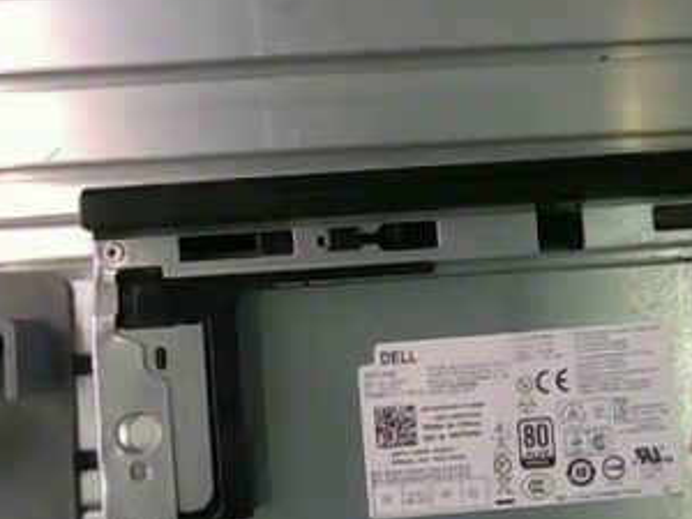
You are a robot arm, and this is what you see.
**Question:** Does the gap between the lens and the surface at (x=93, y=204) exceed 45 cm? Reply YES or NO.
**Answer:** NO

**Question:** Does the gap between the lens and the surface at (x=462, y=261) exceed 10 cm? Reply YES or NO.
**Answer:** YES

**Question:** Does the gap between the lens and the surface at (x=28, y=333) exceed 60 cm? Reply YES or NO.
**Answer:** NO

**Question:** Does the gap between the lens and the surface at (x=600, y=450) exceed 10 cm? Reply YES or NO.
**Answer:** YES

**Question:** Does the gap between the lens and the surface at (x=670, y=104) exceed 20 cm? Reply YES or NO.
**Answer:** YES

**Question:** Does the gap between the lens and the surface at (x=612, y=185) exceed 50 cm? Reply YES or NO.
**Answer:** NO

